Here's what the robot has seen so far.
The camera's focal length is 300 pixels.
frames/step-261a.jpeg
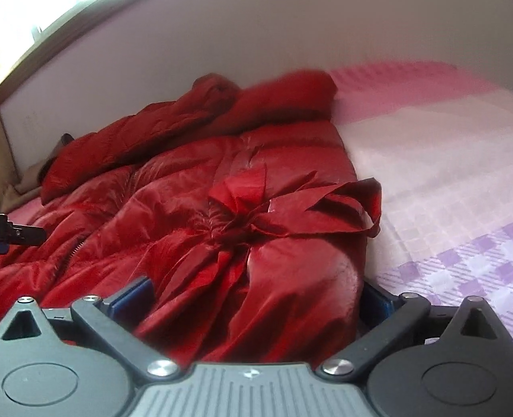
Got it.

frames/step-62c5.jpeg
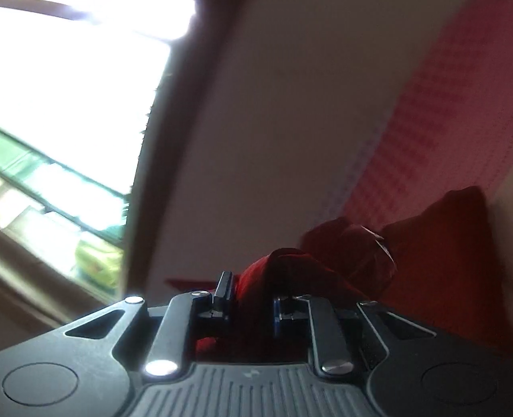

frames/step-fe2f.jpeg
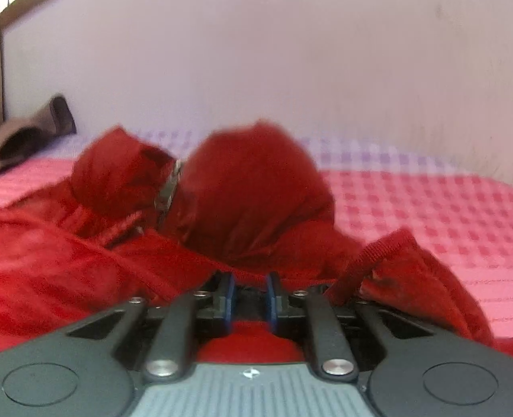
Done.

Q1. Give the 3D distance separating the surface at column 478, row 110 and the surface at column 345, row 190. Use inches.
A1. 8.4

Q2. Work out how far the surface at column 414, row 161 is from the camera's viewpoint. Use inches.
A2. 13.9

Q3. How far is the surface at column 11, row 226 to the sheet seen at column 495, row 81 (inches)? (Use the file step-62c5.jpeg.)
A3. 61.0

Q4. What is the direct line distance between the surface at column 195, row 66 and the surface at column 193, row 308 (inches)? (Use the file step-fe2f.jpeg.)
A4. 15.7

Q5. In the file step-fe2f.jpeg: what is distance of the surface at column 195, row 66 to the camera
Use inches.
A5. 15.7

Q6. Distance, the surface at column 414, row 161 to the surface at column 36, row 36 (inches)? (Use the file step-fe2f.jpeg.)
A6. 30.9

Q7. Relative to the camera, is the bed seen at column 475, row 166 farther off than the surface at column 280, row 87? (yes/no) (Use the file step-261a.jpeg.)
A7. no

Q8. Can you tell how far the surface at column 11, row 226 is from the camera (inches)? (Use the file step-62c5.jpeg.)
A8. 39.3

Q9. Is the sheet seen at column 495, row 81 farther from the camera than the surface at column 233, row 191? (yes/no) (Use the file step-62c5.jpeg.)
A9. no

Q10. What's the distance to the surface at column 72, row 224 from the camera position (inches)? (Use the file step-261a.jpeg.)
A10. 10.6

